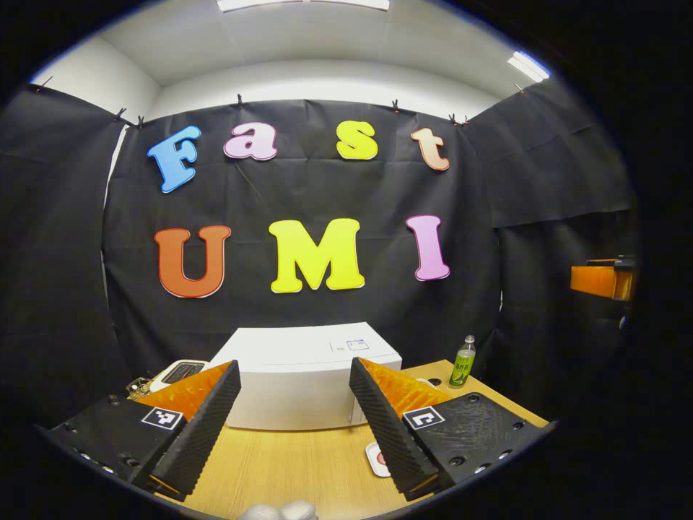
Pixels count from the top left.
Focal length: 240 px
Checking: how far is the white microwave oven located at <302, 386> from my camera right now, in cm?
Approx. 36.1 cm
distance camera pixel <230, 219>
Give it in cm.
Approx. 71.1 cm
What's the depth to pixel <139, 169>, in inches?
Approx. 22.0 in
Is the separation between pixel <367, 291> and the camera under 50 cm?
No
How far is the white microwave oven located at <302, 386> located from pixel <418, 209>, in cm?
Approx. 81.1 cm
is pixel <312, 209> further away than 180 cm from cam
No
